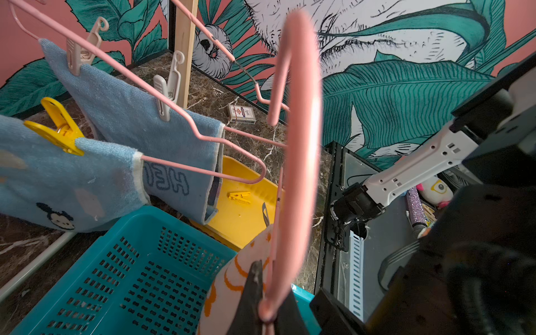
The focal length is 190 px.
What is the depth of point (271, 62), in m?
0.665
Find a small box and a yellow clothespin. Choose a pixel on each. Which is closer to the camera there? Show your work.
Small box: at (241, 114), depth ≈ 61.4 cm
Yellow clothespin: at (62, 137), depth ≈ 15.4 cm
Comparison: 15.4 < 61.4
Answer: yellow clothespin
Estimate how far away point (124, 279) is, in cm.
29.7
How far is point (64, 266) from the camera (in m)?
0.291
